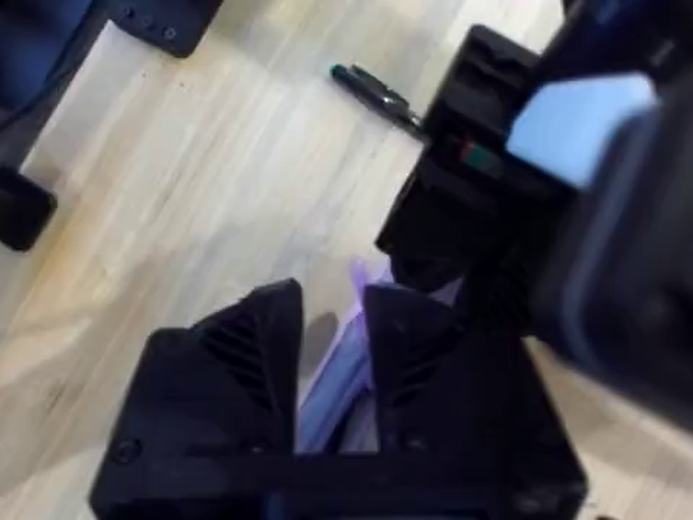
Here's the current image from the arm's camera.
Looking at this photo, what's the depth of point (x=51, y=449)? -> 34.6 centimeters
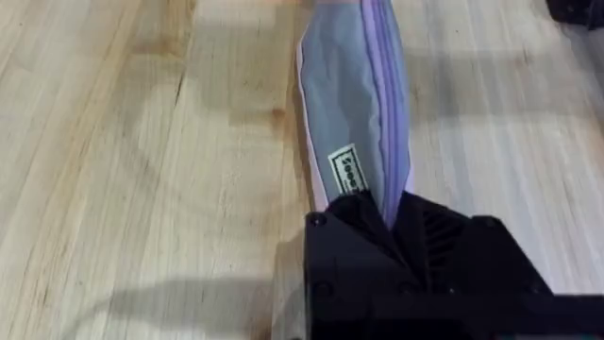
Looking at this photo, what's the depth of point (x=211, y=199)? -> 25.7 centimeters
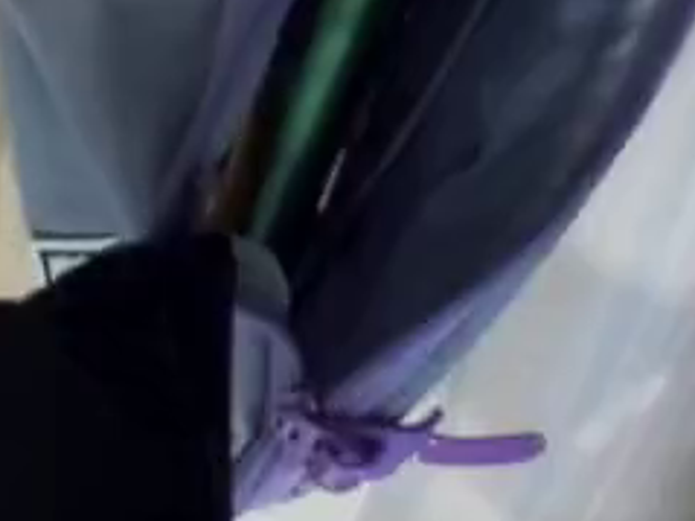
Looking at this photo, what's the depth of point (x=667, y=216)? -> 34.0 centimeters
